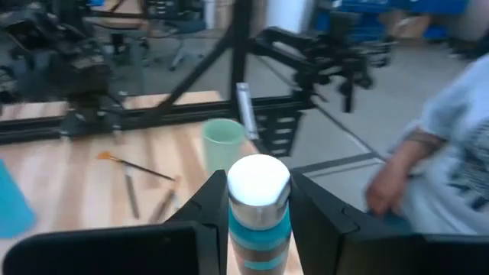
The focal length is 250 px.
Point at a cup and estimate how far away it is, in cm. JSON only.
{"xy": [223, 132], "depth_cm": 49.1}
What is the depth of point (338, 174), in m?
1.793
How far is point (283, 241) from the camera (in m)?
0.109
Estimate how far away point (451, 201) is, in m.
0.579
